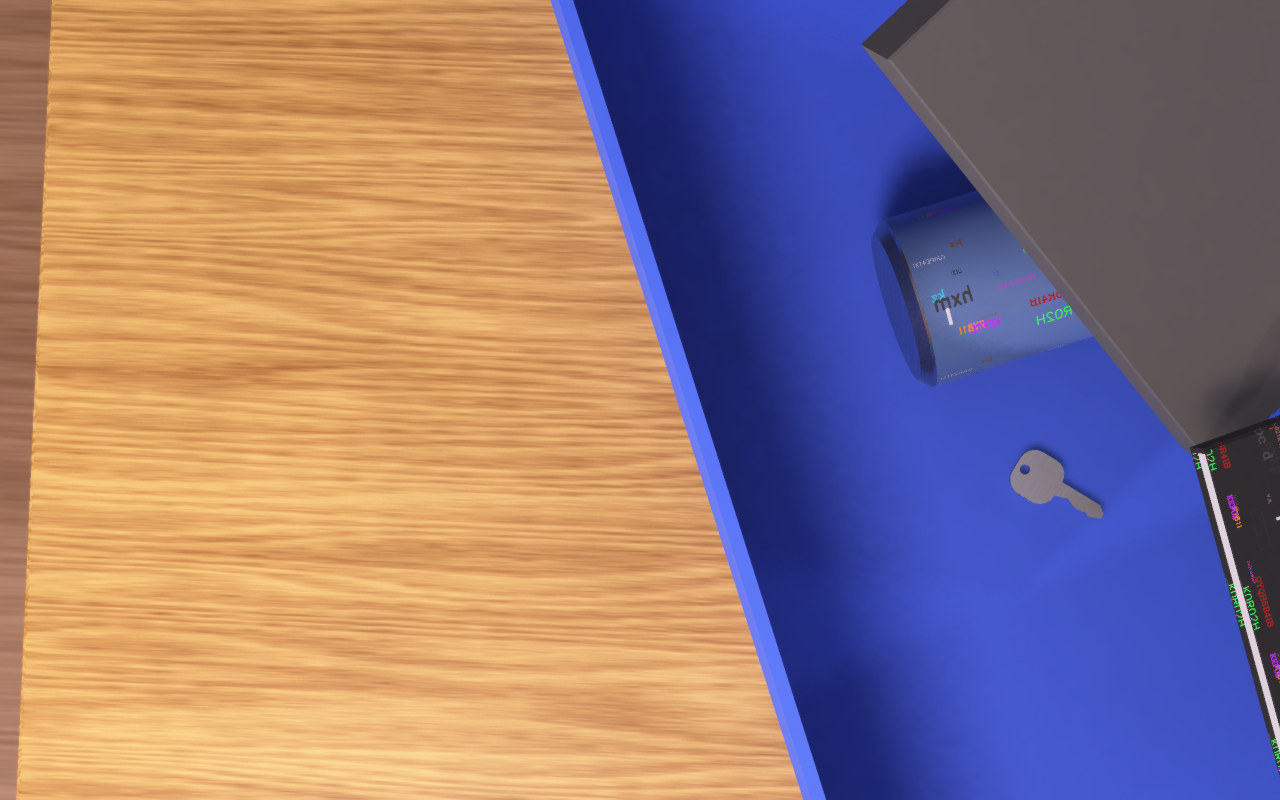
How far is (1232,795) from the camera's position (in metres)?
0.846

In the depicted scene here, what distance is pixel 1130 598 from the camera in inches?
33.38

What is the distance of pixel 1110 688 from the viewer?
0.847 m

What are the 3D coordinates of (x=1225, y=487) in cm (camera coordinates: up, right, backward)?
(-3.0, 20.4, -74.9)

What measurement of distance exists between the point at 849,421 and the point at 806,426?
17 mm

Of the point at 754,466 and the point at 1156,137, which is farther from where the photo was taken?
the point at 754,466

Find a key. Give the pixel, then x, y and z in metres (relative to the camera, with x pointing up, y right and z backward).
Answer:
[1047, 483], at (-0.033, 0.160, -0.846)

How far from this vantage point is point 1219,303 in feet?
2.523

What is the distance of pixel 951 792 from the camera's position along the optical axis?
2.777ft

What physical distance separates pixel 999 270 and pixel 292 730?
1.078 feet

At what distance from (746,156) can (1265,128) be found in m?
0.204

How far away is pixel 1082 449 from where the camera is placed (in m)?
0.849

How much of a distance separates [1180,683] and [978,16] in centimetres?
29.8

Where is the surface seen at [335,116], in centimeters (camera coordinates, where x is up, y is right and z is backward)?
(11.3, -12.1, -85.4)

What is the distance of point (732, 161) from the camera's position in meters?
0.851

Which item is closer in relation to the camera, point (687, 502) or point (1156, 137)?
point (1156, 137)

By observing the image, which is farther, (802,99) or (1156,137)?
(802,99)

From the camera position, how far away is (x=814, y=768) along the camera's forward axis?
0.730 m
